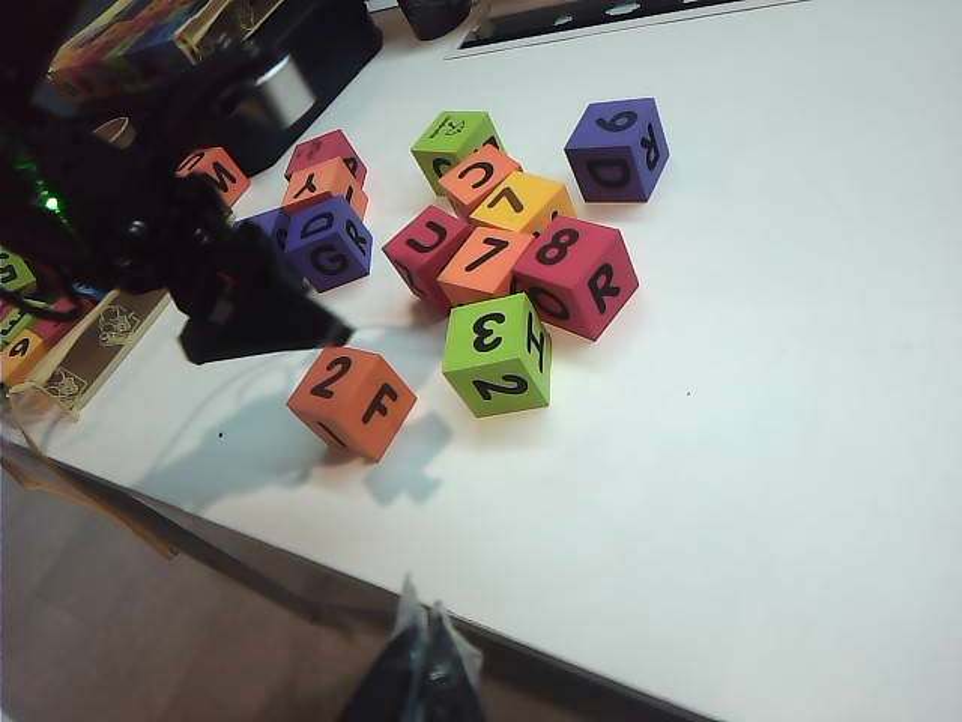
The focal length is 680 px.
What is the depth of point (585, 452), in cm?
38.2
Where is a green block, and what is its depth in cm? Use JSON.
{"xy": [496, 354], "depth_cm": 38.5}
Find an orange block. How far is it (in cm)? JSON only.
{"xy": [353, 400], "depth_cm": 41.3}
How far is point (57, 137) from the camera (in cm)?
26.1
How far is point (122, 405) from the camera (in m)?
0.602
